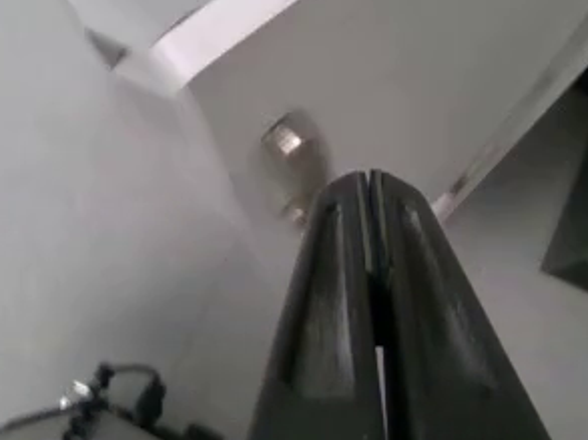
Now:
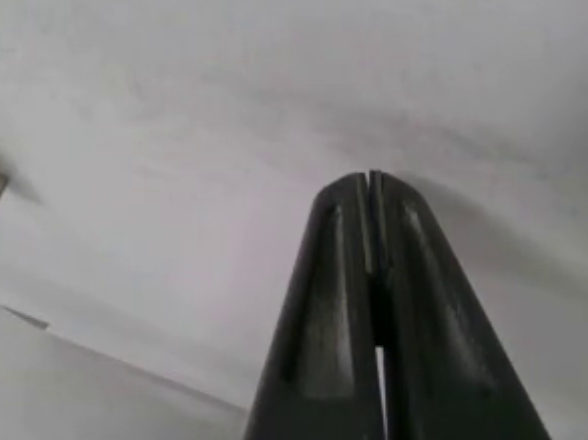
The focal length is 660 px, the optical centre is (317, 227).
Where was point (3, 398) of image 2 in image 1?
[75, 125]
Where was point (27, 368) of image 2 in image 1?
[97, 101]
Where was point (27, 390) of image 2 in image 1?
[96, 120]
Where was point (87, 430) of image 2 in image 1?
[147, 158]
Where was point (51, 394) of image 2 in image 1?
[117, 125]
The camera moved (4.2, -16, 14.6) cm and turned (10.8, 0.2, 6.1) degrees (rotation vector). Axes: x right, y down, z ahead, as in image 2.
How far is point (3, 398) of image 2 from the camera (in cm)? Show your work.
Same point in image 1: (75, 125)
Lens distortion: small
Corrected for the turn = (75, 125) rotated by (-10.8, -0.2, -6.1) degrees = (71, 276)
Shift in y = 276 - 398 = -122 px
Pixels from centre = 276 - 227 = 49 px
Depth = (focal length * move down - pixels from centre * move ahead) / shift = (660 * (-16) - 49 * 14.6) / (-122) = (-10560 - 715.4) / (-122) = -11275.4 / (-122) = 92.4 cm
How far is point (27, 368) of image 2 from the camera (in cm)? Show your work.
Same point in image 1: (97, 101)
Lens distortion: small
Corrected for the turn = (97, 101) rotated by (-10.8, -0.2, -6.1) degrees = (92, 250)
Shift in y = 250 - 368 = -118 px
Pixels from centre = 250 - 227 = 23 px
Depth = (focal length * move down - pixels from centre * move ahead) / shift = (660 * (-16) - 23 * 14.6) / (-118) = (-10560 - 335.8) / (-118) = -10895.8 / (-118) = 92.3 cm
